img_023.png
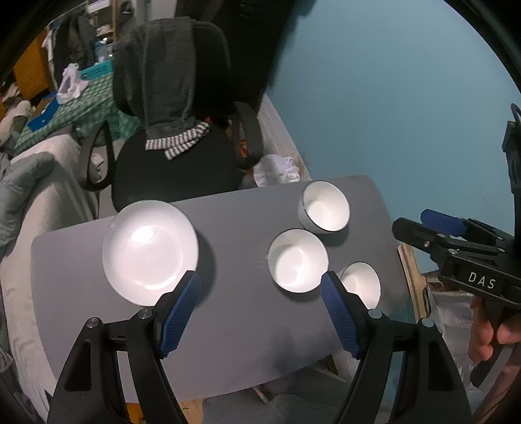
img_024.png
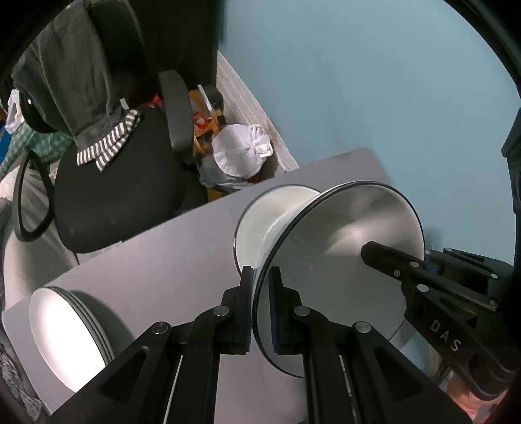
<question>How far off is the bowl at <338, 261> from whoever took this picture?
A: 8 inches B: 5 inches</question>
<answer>B</answer>
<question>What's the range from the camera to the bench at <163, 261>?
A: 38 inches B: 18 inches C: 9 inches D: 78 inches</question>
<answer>C</answer>
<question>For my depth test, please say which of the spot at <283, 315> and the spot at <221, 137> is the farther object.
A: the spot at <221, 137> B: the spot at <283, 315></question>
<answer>A</answer>
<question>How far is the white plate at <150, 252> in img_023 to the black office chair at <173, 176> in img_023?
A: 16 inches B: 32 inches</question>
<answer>A</answer>
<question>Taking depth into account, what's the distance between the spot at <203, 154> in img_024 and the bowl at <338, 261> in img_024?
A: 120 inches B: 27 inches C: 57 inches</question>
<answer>B</answer>
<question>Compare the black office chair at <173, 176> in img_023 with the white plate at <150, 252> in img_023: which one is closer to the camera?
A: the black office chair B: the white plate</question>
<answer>B</answer>
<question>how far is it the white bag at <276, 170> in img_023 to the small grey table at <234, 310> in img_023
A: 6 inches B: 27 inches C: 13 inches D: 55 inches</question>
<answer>B</answer>
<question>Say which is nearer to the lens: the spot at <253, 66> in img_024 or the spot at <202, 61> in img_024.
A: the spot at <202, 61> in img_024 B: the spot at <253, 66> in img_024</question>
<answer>B</answer>
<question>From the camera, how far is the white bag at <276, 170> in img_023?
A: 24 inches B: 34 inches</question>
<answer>B</answer>
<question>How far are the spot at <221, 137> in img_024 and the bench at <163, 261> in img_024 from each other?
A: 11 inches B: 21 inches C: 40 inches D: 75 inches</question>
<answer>B</answer>
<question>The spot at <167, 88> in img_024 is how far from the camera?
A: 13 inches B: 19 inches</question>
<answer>A</answer>
